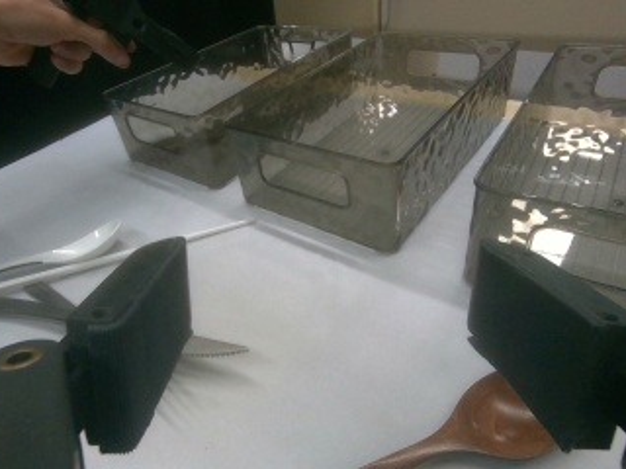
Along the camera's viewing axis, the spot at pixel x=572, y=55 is 40 cm out.
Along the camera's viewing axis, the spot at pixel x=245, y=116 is 35 cm out.
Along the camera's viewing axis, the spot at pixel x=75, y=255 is 35 cm out.
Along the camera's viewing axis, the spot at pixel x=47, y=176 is 46 cm out.
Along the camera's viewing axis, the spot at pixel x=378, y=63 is 49 cm out.
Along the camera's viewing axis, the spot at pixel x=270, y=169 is 35 cm out.
